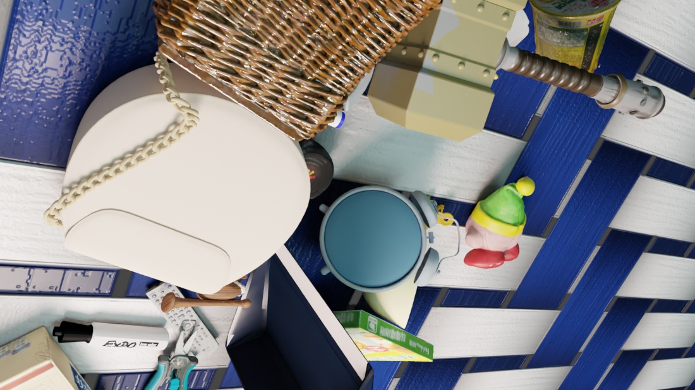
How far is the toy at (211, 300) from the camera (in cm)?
65.2
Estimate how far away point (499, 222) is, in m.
0.765
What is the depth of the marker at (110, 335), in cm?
64.0
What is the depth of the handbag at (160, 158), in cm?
52.8
